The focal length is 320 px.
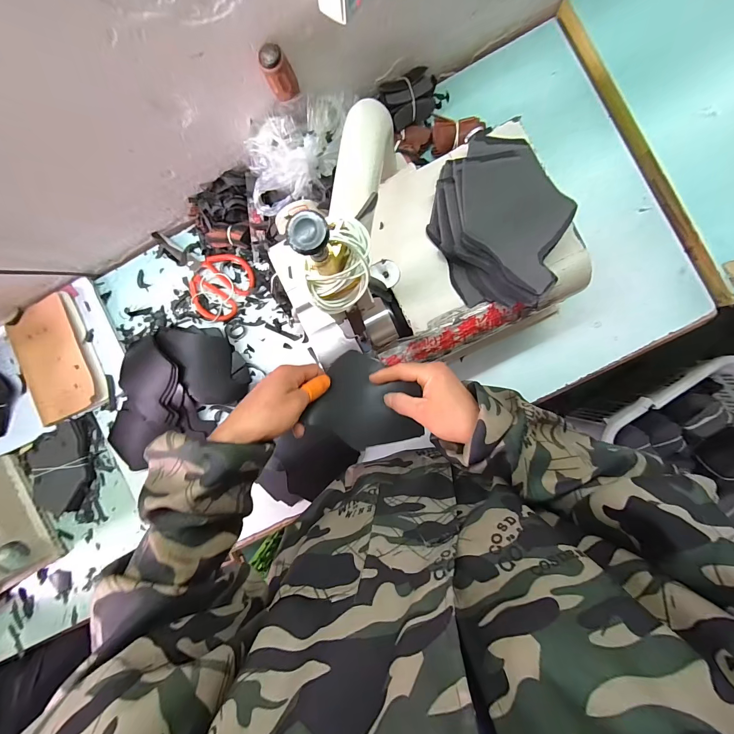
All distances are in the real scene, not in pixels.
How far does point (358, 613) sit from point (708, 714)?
0.186 m

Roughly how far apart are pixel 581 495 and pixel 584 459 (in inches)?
1.38

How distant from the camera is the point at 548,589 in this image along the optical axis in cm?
20.3

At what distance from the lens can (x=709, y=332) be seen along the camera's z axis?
1042 millimetres

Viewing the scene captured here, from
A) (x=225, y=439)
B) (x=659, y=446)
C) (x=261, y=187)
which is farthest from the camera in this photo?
(x=659, y=446)

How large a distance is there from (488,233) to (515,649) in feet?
1.166

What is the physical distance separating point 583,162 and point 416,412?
499 mm

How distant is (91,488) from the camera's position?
0.570m

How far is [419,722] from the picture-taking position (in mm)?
154

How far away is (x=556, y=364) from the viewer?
1.687ft

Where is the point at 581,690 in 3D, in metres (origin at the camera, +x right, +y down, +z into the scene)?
(0.107, 0.162, 0.161)

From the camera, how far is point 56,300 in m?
0.553

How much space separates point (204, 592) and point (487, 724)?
0.800ft

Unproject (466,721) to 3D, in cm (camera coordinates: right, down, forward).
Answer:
(4.5, 16.1, 14.6)

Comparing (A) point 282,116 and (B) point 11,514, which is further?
(B) point 11,514

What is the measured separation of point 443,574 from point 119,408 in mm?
599

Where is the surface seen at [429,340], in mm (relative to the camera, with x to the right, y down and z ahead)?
(76, -32, 388)

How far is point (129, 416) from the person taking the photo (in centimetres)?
55.2

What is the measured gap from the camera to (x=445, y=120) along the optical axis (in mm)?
495

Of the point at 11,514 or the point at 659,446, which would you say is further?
the point at 659,446

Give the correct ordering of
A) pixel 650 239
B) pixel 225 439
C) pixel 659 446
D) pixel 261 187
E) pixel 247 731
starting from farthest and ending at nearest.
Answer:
pixel 659 446, pixel 650 239, pixel 261 187, pixel 225 439, pixel 247 731

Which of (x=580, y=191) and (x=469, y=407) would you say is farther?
(x=580, y=191)

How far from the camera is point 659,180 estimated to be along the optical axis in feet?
1.601
